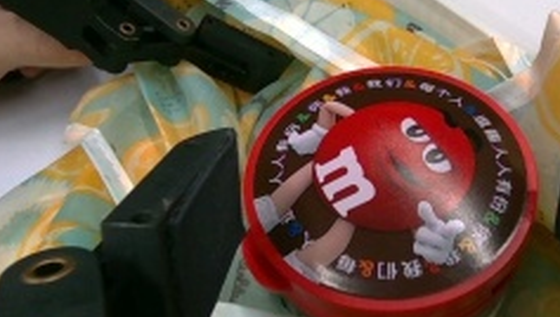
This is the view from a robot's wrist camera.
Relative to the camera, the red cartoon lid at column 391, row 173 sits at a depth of 10.7 centimetres.
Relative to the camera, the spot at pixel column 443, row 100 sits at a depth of 11.7 centimetres.
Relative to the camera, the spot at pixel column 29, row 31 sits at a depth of 21.0 centimetres.
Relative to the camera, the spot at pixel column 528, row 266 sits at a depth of 15.2 centimetres.
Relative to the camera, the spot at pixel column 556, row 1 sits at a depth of 23.1 centimetres.
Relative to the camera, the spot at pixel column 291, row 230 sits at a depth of 10.5 centimetres.
